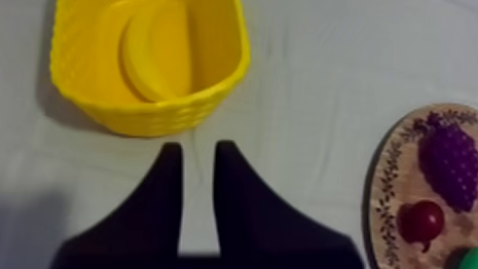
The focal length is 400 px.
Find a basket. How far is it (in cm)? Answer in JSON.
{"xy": [145, 114], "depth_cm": 36.6}
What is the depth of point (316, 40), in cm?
54.9
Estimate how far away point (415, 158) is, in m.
0.459
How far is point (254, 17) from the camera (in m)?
0.559
